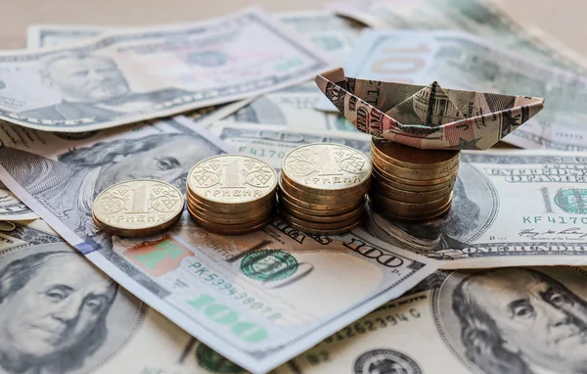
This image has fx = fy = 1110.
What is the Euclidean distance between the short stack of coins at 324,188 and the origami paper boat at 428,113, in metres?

0.038

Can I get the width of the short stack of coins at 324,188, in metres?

0.028

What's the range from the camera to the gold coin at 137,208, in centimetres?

31.7

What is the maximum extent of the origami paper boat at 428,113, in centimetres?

6.2

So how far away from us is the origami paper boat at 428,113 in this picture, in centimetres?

31.8

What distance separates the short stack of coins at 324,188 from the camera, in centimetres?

30.8

